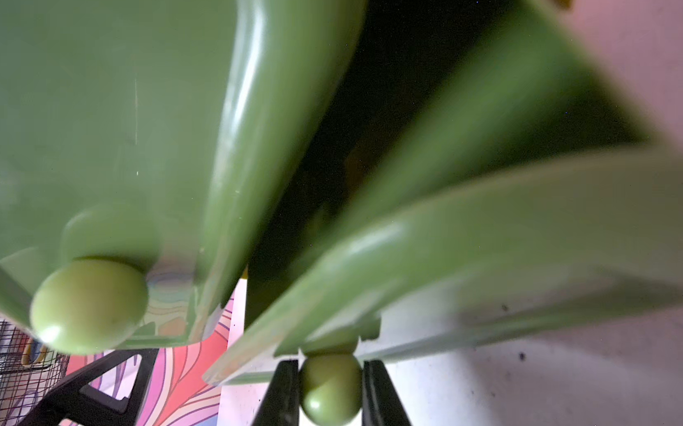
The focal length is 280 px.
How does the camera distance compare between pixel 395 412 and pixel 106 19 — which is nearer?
pixel 106 19

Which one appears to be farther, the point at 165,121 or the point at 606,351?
the point at 606,351

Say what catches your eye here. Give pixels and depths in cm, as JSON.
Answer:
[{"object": "white table", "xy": [596, 379], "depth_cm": 6.5}, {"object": "pale green ball knob", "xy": [331, 394], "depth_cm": 7.6}]

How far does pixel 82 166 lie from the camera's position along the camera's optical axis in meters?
0.047

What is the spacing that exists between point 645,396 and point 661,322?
0.049ft

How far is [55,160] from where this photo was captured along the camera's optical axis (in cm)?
4.6

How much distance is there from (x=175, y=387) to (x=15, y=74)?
68.8 centimetres

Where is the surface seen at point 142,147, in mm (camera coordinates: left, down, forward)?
(33, -10, 46)

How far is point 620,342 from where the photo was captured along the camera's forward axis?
0.208ft

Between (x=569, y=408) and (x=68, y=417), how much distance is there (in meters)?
0.325

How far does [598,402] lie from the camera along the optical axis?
0.064 meters

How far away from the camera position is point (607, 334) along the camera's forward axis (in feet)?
0.216

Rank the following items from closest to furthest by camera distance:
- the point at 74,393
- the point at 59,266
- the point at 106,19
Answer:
the point at 106,19
the point at 59,266
the point at 74,393

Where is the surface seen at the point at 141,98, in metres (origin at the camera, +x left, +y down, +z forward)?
(0.030, -0.016, 0.041)

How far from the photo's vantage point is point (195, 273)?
7.3 centimetres

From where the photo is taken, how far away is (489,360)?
8.9cm

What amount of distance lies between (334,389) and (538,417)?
0.056 meters

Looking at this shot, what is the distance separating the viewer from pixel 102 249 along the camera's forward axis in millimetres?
61
